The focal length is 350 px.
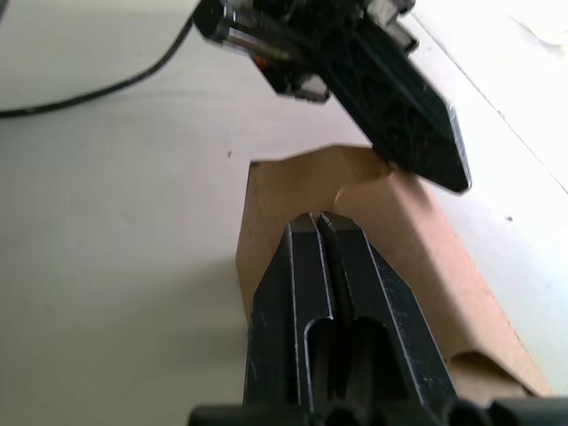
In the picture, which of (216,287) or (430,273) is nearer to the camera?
(430,273)

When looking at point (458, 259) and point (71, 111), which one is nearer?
point (458, 259)

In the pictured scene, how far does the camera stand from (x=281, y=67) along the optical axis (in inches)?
5.50

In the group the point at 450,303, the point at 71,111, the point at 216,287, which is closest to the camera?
the point at 450,303

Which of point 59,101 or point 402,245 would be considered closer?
point 402,245

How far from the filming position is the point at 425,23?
0.366 m

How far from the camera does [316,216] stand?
0.109 m

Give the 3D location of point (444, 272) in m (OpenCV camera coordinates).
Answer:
(0.042, 0.016, 0.090)

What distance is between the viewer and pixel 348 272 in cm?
6.8

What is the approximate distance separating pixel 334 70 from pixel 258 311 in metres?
0.097

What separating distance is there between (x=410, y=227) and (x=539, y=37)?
42.9 centimetres

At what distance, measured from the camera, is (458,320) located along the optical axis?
0.081 m

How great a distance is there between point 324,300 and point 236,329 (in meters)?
0.092

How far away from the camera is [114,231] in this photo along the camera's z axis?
169 millimetres

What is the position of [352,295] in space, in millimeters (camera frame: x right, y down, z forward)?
(12, 15, 63)

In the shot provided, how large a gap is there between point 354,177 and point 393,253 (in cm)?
3.0

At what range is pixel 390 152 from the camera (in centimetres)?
12.1

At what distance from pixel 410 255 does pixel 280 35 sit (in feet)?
0.295

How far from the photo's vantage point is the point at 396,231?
100mm

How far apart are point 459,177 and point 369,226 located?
34mm

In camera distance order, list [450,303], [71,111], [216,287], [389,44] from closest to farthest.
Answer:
[450,303], [389,44], [216,287], [71,111]

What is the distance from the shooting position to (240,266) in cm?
15.5

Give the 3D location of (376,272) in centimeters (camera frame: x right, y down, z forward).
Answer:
(1.9, 1.2, 7.0)
